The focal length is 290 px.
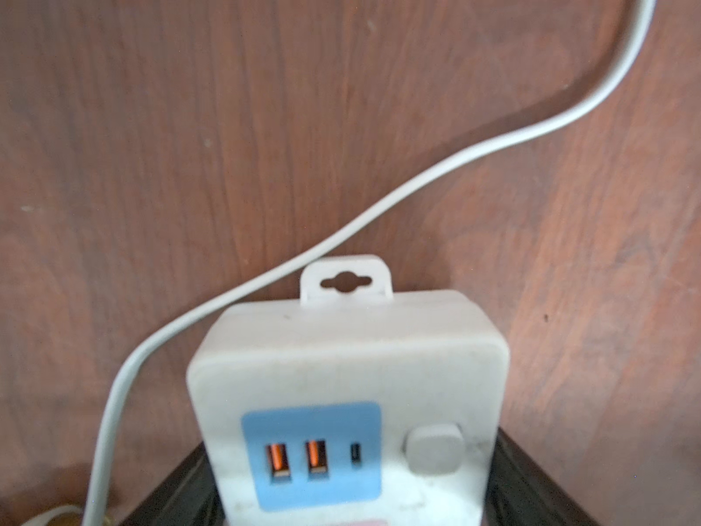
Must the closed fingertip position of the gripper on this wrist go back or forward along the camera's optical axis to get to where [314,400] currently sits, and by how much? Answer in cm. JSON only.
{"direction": "back", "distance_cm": 2.5}

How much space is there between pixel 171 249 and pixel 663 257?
0.154 meters

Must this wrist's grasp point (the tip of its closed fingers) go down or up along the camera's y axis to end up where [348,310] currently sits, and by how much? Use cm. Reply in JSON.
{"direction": "up", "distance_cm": 3.9}

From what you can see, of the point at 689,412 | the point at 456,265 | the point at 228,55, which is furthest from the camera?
the point at 689,412

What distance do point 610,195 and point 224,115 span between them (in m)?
0.110

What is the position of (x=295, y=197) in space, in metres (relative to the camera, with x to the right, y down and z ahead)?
(-0.014, -0.016, 0.078)

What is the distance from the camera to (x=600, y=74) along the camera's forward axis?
73 mm

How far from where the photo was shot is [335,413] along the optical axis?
0.071m

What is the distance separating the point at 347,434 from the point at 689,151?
123mm

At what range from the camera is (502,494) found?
8.1 cm

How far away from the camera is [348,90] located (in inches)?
2.76

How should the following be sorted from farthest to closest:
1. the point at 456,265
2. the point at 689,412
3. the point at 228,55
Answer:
the point at 689,412 > the point at 456,265 > the point at 228,55

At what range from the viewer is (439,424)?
2.88 inches

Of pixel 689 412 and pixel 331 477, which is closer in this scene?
pixel 331 477

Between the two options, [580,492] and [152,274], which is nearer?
[152,274]

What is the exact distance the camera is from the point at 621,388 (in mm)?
116

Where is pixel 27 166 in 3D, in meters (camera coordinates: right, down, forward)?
(-0.075, -0.021, 0.071)

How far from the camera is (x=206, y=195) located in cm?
7.6

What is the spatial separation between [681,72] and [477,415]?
0.100m

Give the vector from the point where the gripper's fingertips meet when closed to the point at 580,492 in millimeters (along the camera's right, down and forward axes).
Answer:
(111, 55, 46)

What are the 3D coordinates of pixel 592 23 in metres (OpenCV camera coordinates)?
(0.058, -0.054, 0.069)

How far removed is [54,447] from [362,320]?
0.115m

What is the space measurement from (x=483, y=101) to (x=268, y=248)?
0.219 ft

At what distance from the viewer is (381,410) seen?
7.1cm

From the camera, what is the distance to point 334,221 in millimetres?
81

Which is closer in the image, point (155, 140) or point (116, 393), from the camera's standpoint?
point (155, 140)

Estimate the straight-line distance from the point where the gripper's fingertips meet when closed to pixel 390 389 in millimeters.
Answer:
35
